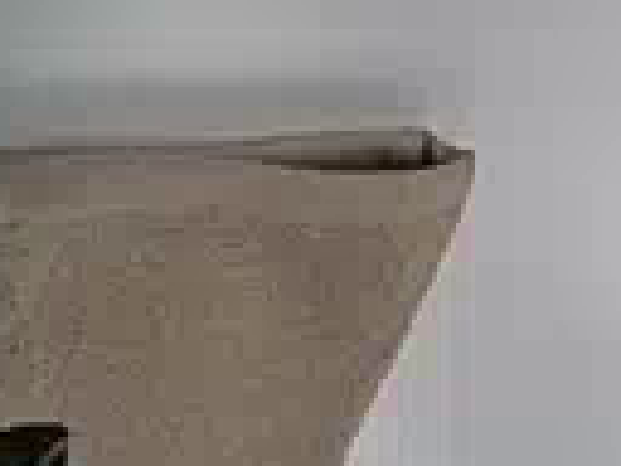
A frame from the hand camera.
**Which one is closer up, the spot at pixel column 46, row 46 or the spot at pixel column 434, row 298?**
the spot at pixel column 46, row 46

**The spot at pixel column 7, row 206 is how far from the camera? Measure in inches.**
9.9 inches

**How far is the spot at pixel column 288, row 89 from me, looking through this camera? Measure in inches.**
11.7 inches

**Estimate the camera's range to the spot at pixel column 167, row 16. Measure in inches.**
10.2 inches

**From the camera's point of view, which is nearer: the spot at pixel column 351, row 123 or the spot at pixel column 26, row 186?**
the spot at pixel column 26, row 186

**How much distance lies between the spot at pixel column 46, row 46 and the spot at pixel column 288, row 89, point to point? Measure in inches.**
2.8 inches

**From the spot at pixel column 167, row 16, how far is the spot at pixel column 351, row 123? Measure in inches.**
3.0 inches

**Roughly how far is the spot at pixel column 434, row 298 from the spot at pixel column 7, row 206 in the actual scene? Measure in inches.**
7.5 inches

